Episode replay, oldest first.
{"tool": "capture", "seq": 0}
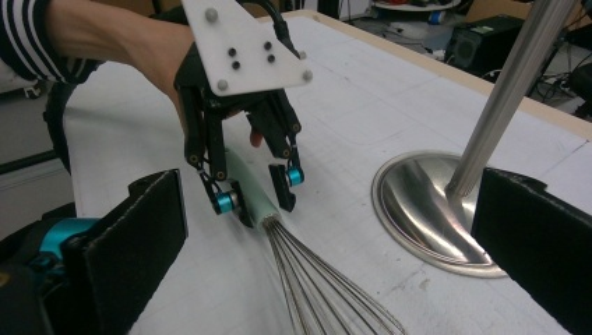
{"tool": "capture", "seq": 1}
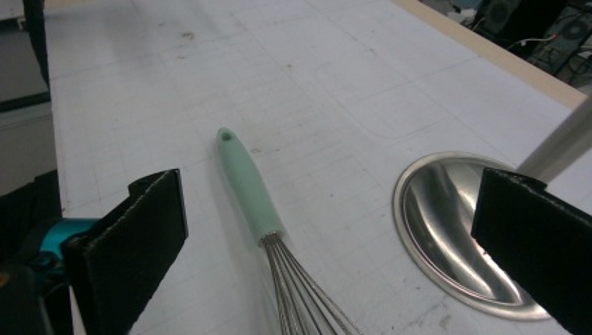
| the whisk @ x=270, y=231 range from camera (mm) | 205 |
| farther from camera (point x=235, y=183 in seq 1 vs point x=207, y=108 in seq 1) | point x=207, y=108 in seq 1 |
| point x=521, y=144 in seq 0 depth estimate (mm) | 337 |
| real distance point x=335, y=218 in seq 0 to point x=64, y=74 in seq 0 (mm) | 271 |
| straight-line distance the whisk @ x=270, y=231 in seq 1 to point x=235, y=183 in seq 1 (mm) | 55 |
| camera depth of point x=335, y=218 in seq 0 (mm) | 265 |
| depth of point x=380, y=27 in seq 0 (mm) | 2451 |
